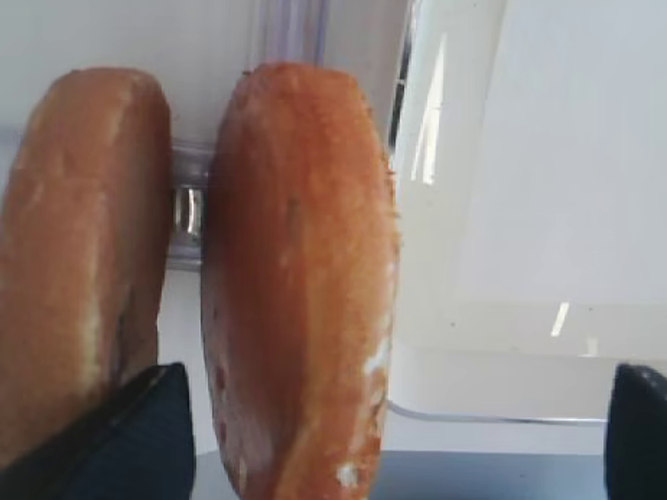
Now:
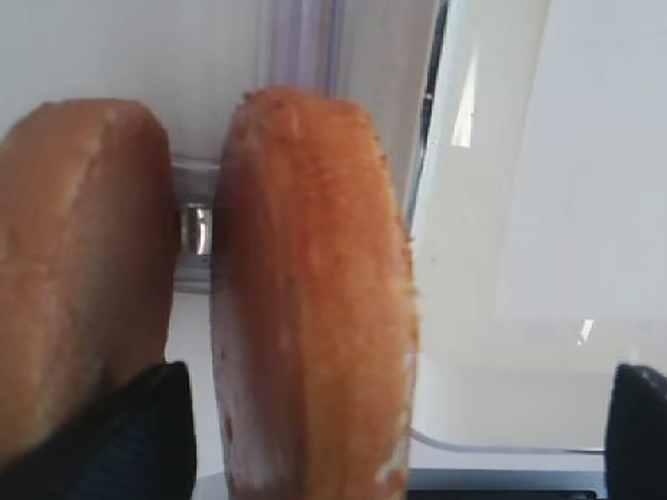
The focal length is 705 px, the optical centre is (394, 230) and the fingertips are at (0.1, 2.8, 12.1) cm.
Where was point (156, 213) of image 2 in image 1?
[161, 180]
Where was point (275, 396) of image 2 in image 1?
[276, 311]
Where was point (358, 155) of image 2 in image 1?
[349, 106]
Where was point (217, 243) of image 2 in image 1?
[208, 219]
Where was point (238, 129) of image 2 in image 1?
[239, 100]
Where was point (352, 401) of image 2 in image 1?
[345, 299]
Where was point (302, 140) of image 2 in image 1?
[302, 94]
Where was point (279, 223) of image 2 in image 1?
[282, 160]
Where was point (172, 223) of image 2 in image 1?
[168, 201]
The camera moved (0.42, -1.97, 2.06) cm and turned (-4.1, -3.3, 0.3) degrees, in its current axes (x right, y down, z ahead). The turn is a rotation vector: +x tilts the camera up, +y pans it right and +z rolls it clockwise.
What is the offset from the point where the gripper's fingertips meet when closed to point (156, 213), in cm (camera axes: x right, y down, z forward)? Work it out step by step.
In image 1: (161, 180)
Lens distortion: small
Corrected for the turn = (161, 180) rotated by (4.1, 3.3, -0.3) degrees = (203, 131)
Disparity in y = 131 - 213 = -82 px
Pixels from centre = 131 - 230 = -99 px
Depth = (focal length * move down - pixels from centre * move ahead) / disparity = (705 * (-1.97) - (-99) * 2.06) / (-82) = (-1388.85 - (-203.94)) / (-82) = -1184.91 / (-82) = 14.5 cm
Right of the camera = (x - centre x) * depth / focal length = (156 - 394) * 14.5 / 705 = -4.9 cm
Down from the camera = (y - centre y) * depth / focal length = (213 - 230) * 14.5 / 705 = -0.3 cm
Offset = (right, down, depth) - fingertips = (-4.9, -0.3, 14.5) - (0.1, 2.8, 12.1) = (-5.0, -3.1, 2.4) cm
Would the fingertips close on that exact spot? no
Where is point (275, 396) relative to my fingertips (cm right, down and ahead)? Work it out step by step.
In image 1: (276, 311)
Lens distortion: small
Corrected for the turn = (276, 311) rotated by (4.1, 3.3, -0.3) degrees = (318, 260)
Disparity in y = 260 - 396 = -136 px
Pixels from centre = 260 - 230 = 30 px
Depth = (focal length * move down - pixels from centre * move ahead) / disparity = (705 * (-1.97) - 30 * 2.06) / (-136) = (-1388.85 - 61.8) / (-136) = -1450.65 / (-136) = 10.7 cm
Right of the camera = (x - centre x) * depth / focal length = (275 - 394) * 10.7 / 705 = -1.8 cm
Down from the camera = (y - centre y) * depth / focal length = (396 - 230) * 10.7 / 705 = 2.5 cm
Offset = (right, down, depth) - fingertips = (-1.8, 2.5, 10.7) - (0.1, 2.8, 12.1) = (-1.9, -0.3, -1.4) cm
Would the fingertips close on that exact spot? yes
